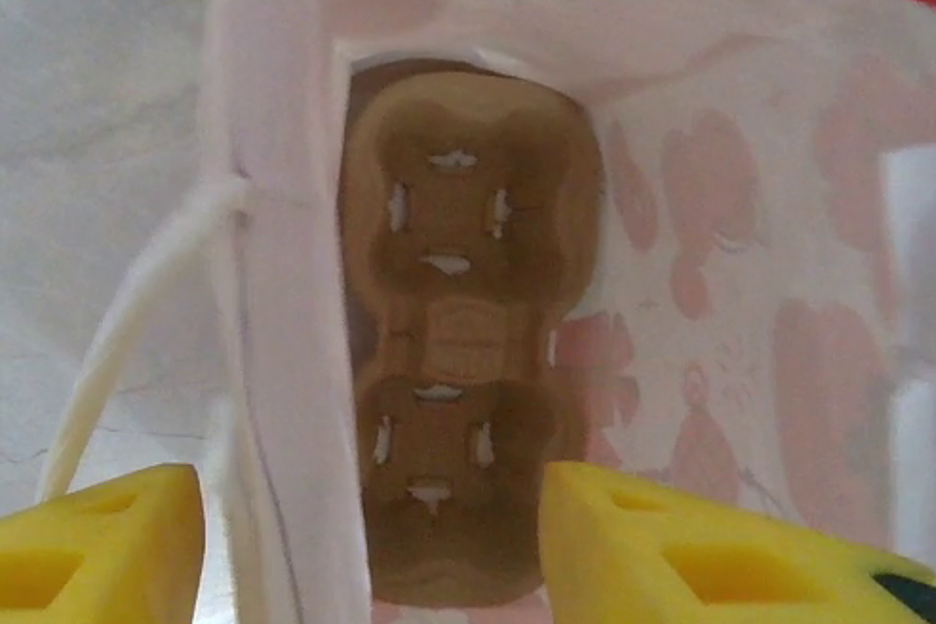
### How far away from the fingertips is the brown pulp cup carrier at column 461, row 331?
20.8 cm, roughly.

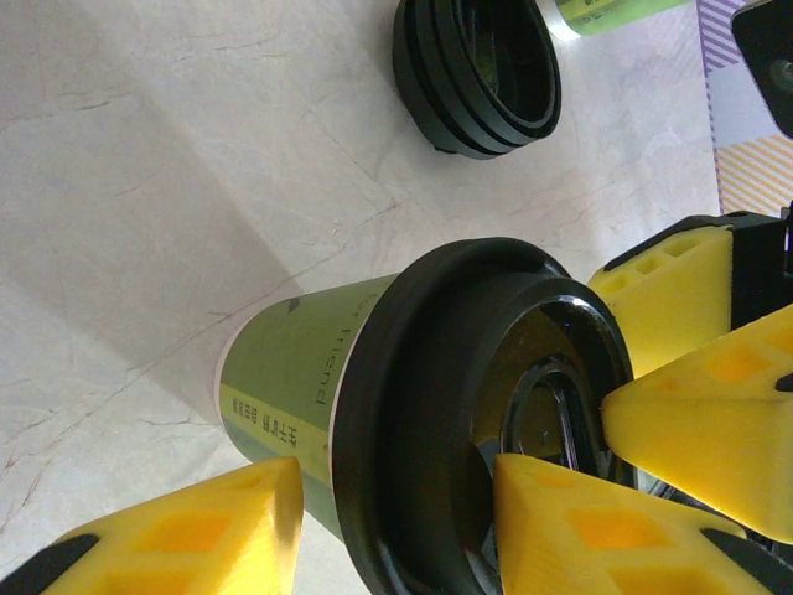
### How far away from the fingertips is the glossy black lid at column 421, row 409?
1.8 cm, roughly.

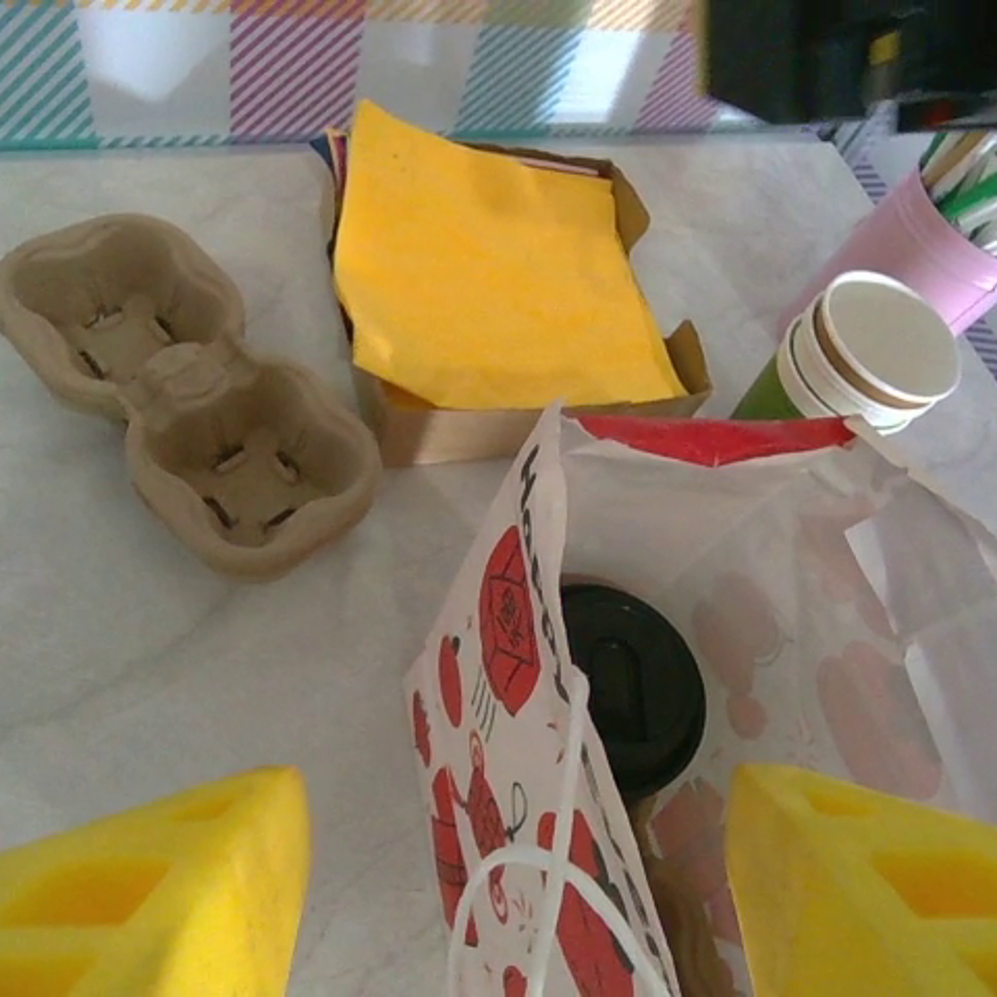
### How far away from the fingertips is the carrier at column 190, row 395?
35.0 cm, roughly.

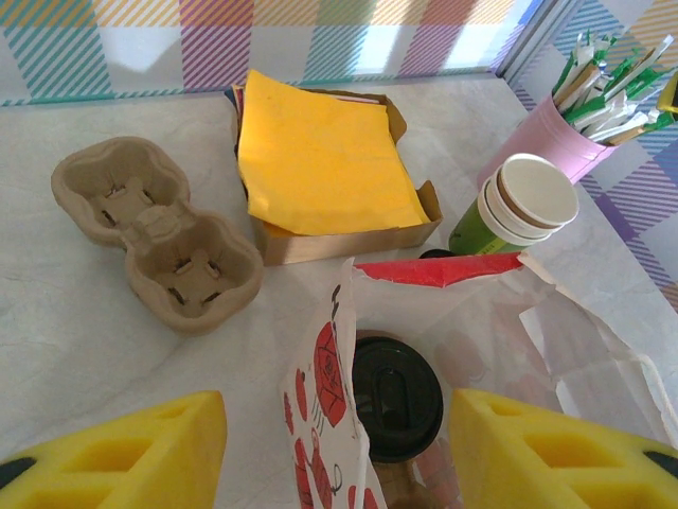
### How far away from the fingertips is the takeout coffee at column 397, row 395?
21.3 cm, roughly.

